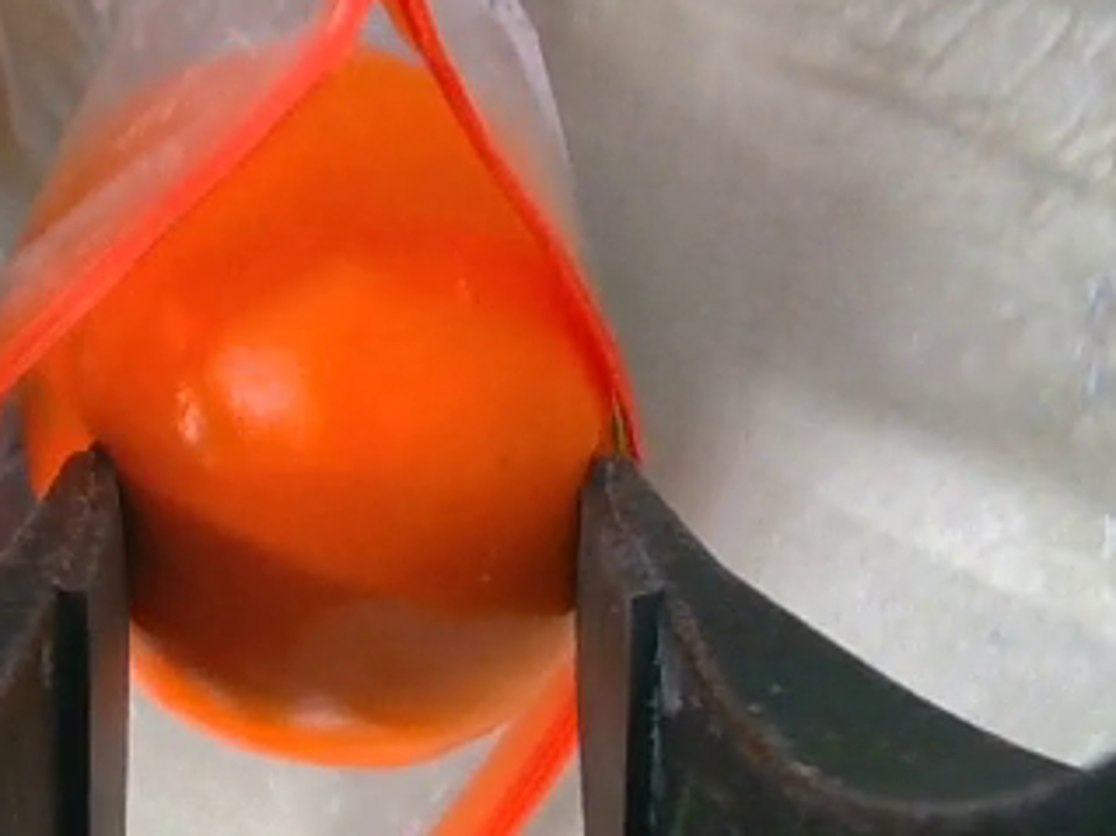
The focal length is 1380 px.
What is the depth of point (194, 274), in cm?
13.0
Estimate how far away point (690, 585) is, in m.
0.10
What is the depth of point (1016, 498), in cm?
16.9
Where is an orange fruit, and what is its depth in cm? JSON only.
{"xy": [341, 390], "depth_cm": 12.7}
